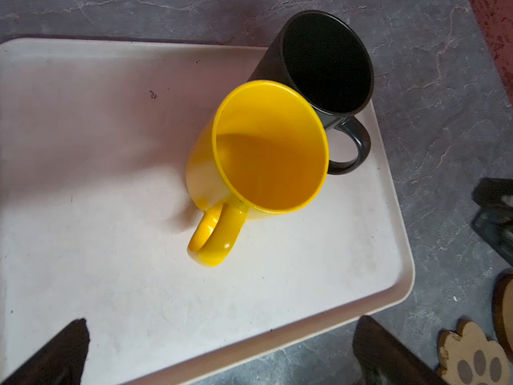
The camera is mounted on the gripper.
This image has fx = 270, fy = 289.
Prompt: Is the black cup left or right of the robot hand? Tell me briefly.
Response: Right for the black cup.

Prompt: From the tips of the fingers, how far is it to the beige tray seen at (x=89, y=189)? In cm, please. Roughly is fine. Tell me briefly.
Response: About 17 centimeters straight-line.

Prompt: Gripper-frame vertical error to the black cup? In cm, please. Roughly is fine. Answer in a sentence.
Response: That's 6 centimeters up, gripper frame.

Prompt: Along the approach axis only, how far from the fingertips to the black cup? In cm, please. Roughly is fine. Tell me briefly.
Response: Around 19 centimeters forward.

